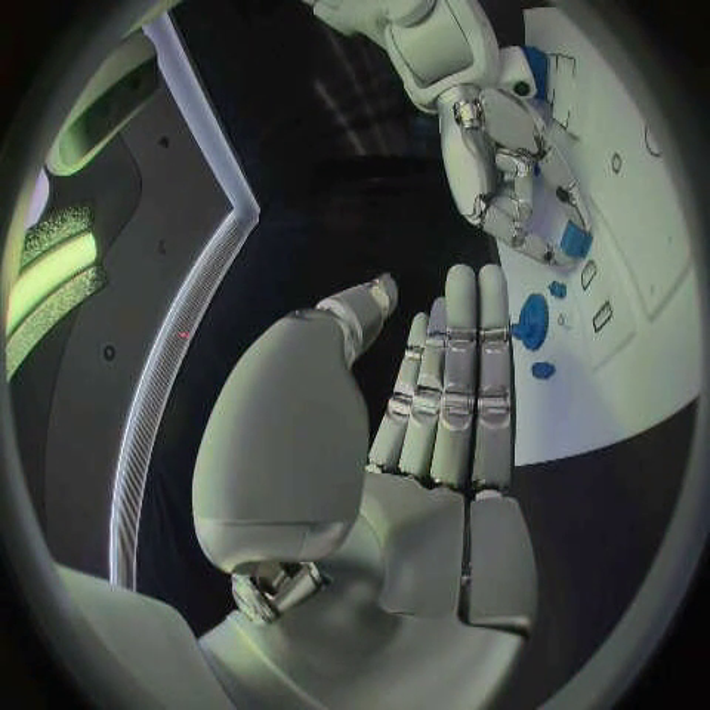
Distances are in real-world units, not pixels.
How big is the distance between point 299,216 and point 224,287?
27.04 inches

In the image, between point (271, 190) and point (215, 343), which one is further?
point (271, 190)

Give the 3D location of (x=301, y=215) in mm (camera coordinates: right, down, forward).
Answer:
(-424, -823, 1310)

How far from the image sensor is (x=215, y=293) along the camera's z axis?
4.001ft

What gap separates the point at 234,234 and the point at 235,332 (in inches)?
34.03

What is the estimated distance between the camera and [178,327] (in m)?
0.968

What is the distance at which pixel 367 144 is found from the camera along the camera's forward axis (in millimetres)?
1065

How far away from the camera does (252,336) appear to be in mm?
951

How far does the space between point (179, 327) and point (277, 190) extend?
119.8cm

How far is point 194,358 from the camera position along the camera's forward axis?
100.0cm

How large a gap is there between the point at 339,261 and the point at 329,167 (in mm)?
758

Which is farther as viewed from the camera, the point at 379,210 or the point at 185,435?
the point at 379,210

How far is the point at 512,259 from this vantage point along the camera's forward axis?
28.5cm

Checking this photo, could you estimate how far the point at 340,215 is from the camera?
1.178 m

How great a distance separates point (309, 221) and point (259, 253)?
1.323 feet

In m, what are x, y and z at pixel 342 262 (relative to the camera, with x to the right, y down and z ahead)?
(-0.084, -0.386, 1.008)

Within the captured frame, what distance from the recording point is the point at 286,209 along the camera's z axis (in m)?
1.421

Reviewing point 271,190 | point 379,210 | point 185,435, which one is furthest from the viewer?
point 271,190

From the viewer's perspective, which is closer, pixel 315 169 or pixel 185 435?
pixel 185 435

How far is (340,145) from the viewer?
1.111 meters

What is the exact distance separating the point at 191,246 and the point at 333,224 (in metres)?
1.110

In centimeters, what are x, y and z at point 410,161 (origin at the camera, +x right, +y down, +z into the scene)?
(33.9, -100.7, 105.3)

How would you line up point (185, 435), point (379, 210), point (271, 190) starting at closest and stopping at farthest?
point (185, 435), point (379, 210), point (271, 190)
